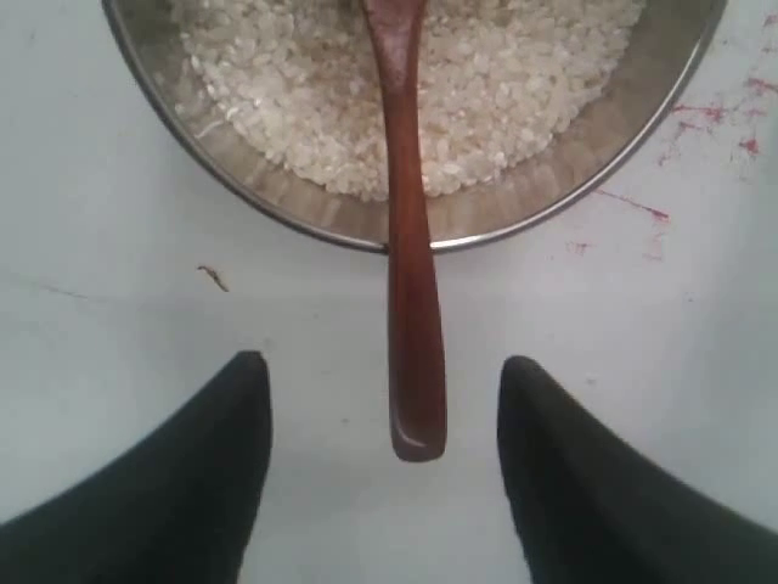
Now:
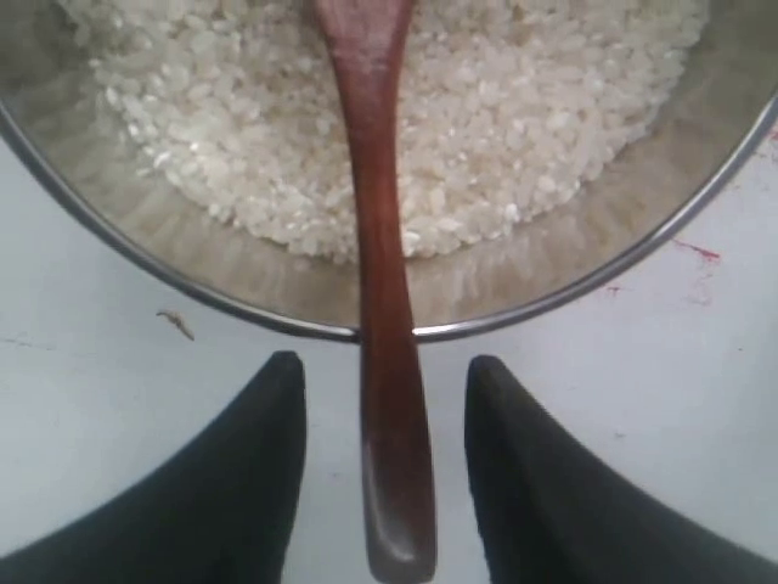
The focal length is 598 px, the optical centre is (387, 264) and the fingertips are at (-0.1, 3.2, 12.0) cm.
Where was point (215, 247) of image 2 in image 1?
[273, 181]
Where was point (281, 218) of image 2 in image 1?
[321, 162]
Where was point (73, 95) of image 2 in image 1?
[161, 63]
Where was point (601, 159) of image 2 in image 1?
[568, 115]
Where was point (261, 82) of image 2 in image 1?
[308, 53]
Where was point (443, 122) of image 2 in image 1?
[446, 86]
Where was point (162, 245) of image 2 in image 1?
[237, 174]
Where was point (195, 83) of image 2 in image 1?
[258, 53]
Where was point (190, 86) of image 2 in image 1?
[255, 55]
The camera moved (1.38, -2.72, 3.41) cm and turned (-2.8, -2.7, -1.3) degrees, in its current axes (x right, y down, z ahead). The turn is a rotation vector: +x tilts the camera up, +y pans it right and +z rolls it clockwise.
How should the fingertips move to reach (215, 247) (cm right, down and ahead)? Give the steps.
Same point in image 1: (273, 181)
Lens distortion: small
With the camera's turn undone = (273, 181) rotated by (2.8, 2.7, 1.3) degrees = (303, 149)
Disparity in y = 149 - 247 = -98 px
Pixels from centre = 149 - 264 = -115 px
Depth = (focal length × move down - pixels from centre × move ahead) / disparity = (598 × (-2.72) - (-115) × 3.41) / (-98) = (-1626.56 - (-392.15)) / (-98) = -1234.41 / (-98) = 12.6 cm
Right of the camera = (x - centre x) × depth / focal length = (215 - 387) × 12.6 / 598 = -3.6 cm
Down from the camera = (y - centre y) × depth / focal length = (247 - 264) × 12.6 / 598 = -0.4 cm
Offset = (right, down, depth) - fingertips = (-3.6, -0.4, 12.6) - (-0.1, 3.2, 12.0) = (-3.5, -3.6, 0.6) cm
Would closing now pinch that exact spot? no
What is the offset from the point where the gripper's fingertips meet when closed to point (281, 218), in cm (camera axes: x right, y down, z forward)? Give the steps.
Same point in image 1: (321, 162)
Lens distortion: small
With the camera's turn undone = (321, 162) rotated by (2.8, 2.7, 1.3) degrees = (352, 131)
Disparity in y = 131 - 218 = -87 px
Pixels from centre = 131 - 264 = -133 px
Depth = (focal length × move down - pixels from centre × move ahead) / disparity = (598 × (-2.72) - (-133) × 3.41) / (-87) = (-1626.56 - (-453.53)) / (-87) = -1173.03 / (-87) = 13.5 cm
Right of the camera = (x - centre x) × depth / focal length = (281 - 387) × 13.5 / 598 = -2.4 cm
Down from the camera = (y - centre y) × depth / focal length = (218 - 264) × 13.5 / 598 = -1.0 cm
Offset = (right, down, depth) - fingertips = (-2.4, -1.0, 13.5) - (-0.1, 3.2, 12.0) = (-2.3, -4.2, 1.5) cm
Would closing now pinch that exact spot? no
